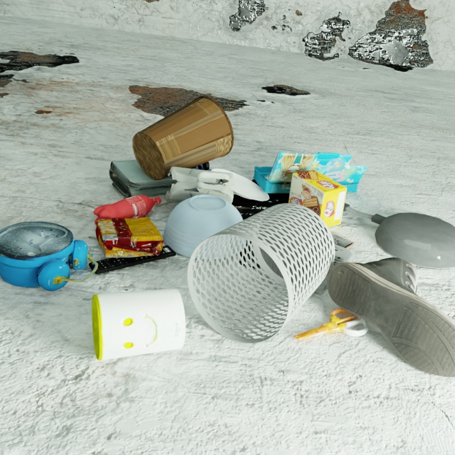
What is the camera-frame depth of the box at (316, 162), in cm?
127.5
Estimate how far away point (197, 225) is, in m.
0.99
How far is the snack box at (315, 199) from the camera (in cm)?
116.6
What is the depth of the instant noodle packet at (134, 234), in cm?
96.8
